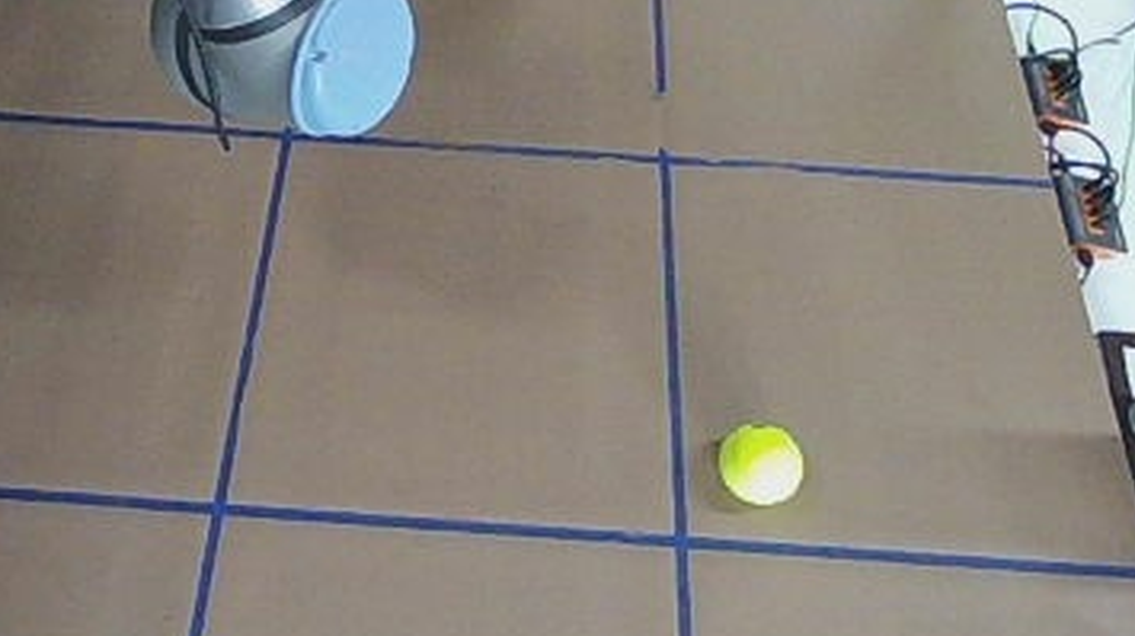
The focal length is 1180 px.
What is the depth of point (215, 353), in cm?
110.9
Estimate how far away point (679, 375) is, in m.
1.095
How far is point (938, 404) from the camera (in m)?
1.080
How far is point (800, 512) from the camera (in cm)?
102.1
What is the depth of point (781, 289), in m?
1.148
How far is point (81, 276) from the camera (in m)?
1.157
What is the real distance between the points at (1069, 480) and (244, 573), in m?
0.721
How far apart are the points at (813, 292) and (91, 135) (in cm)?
75.9
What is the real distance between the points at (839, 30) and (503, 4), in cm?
38.4
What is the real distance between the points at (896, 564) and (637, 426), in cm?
24.1
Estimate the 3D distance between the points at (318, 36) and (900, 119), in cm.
75.5
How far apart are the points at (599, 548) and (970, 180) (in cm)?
55.9
